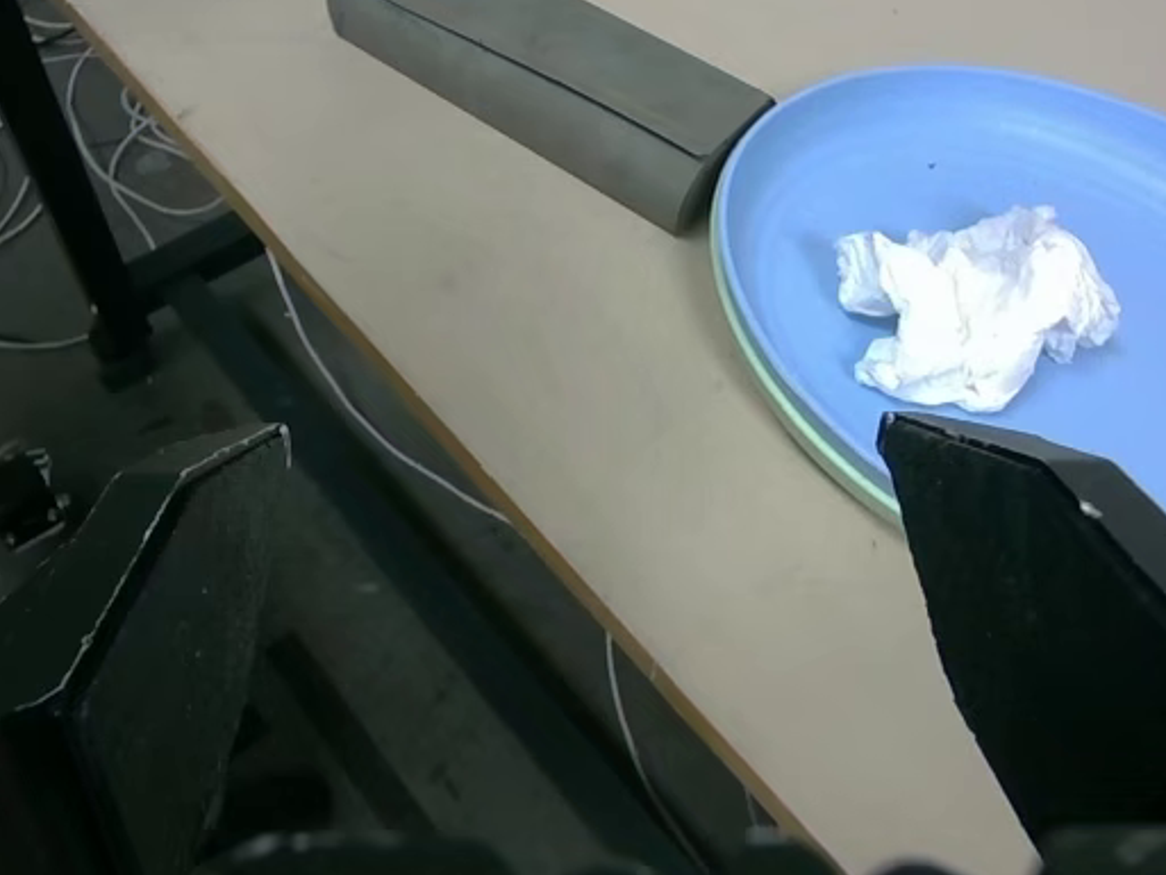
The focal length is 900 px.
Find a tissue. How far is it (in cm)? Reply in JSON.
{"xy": [976, 305], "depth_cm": 22.8}
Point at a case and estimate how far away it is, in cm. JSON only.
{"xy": [539, 67], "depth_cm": 28.1}
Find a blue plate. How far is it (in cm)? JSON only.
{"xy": [944, 153], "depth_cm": 28.6}
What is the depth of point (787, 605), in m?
0.212
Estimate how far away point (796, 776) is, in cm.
19.2
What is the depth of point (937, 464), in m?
0.089
